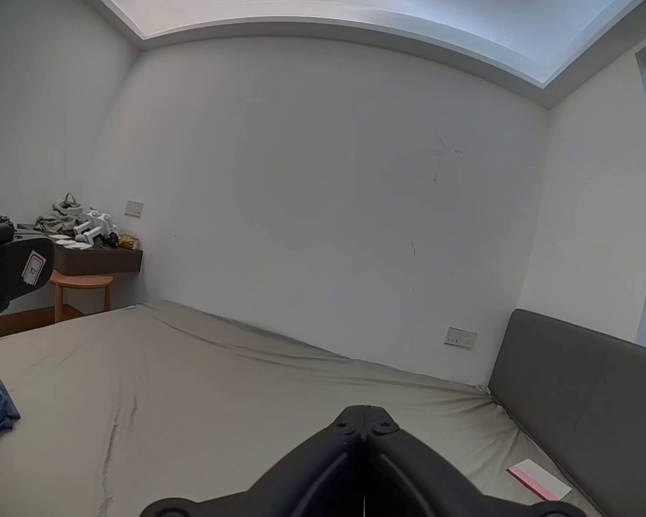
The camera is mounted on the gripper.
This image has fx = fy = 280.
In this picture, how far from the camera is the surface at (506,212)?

Approx. 1.31m.

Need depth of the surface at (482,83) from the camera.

Approx. 1.34m.

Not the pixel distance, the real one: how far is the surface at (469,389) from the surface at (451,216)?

Approx. 0.95m.

